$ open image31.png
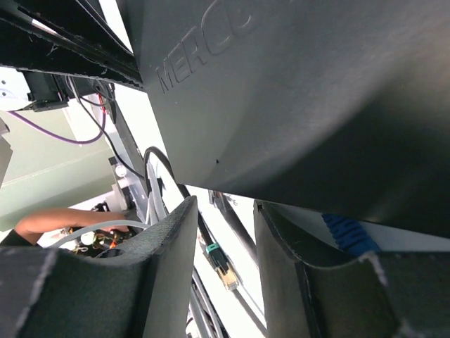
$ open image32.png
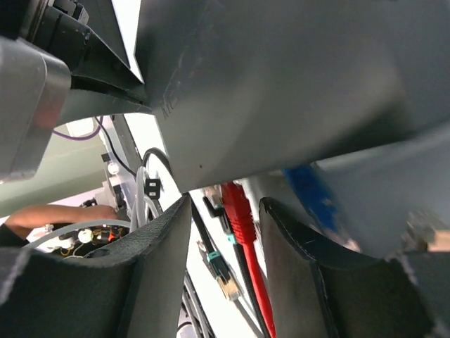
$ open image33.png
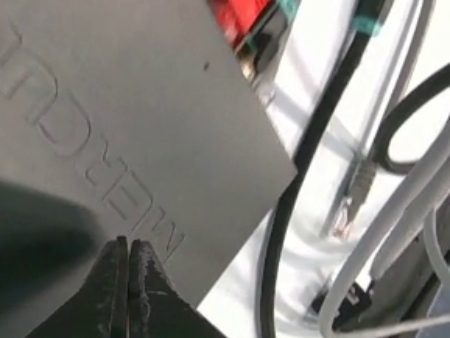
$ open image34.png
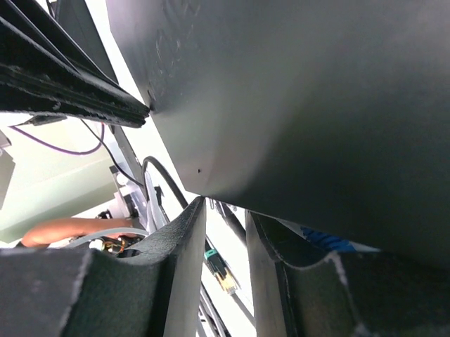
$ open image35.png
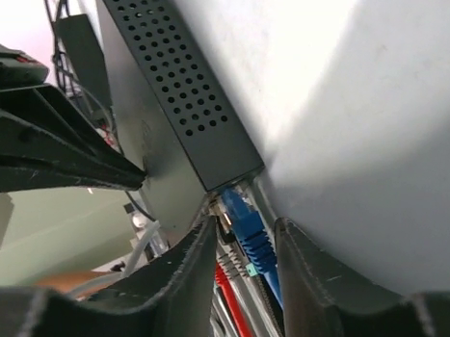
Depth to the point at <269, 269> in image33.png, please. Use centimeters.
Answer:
Maybe 28.2 centimeters.
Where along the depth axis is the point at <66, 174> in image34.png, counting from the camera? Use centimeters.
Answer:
It's about 177.8 centimeters away.
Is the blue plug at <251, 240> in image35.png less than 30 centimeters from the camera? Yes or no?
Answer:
yes
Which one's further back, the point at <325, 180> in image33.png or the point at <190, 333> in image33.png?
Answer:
Probably the point at <325, 180> in image33.png.
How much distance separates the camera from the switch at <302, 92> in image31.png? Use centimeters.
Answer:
About 6.4 centimeters from the camera.
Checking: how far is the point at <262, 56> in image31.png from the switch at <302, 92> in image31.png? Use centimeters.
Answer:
Close to 1.5 centimeters.
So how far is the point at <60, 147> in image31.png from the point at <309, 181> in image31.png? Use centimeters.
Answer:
Roughly 189.3 centimeters.
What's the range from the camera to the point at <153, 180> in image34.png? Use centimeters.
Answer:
About 39.8 centimeters from the camera.
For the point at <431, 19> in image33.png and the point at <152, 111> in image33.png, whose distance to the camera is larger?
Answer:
The point at <431, 19> in image33.png is farther.
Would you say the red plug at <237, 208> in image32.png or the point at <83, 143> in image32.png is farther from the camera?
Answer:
the point at <83, 143> in image32.png
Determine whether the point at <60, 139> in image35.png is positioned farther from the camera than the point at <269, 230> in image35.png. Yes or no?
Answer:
yes
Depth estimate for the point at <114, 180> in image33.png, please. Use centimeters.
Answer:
About 15.3 centimeters.
